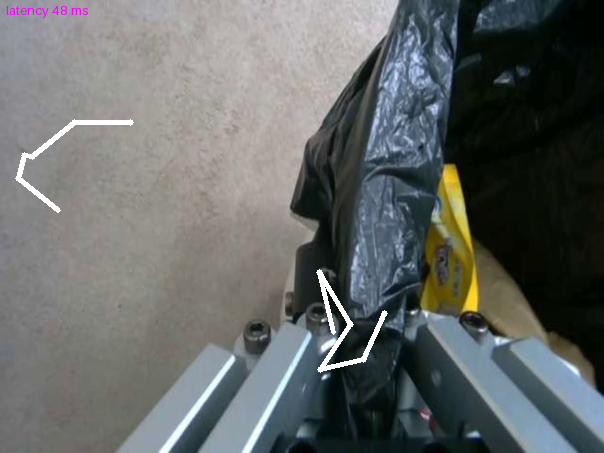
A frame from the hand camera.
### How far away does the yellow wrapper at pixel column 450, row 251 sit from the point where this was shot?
20.8 cm

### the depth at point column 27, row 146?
34.6 cm

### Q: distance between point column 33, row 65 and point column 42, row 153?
9.7 cm

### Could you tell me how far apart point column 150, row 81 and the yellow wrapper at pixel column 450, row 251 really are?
40.1 cm

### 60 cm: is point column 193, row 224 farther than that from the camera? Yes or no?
no

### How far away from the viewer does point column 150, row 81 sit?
41.4 cm

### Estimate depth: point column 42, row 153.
34.8 cm

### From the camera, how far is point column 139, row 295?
34.9 cm

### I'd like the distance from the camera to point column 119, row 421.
32.1 cm

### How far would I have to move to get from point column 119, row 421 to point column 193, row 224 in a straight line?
17.6 cm

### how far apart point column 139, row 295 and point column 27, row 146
17.9 cm

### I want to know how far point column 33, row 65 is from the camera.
37.6 cm

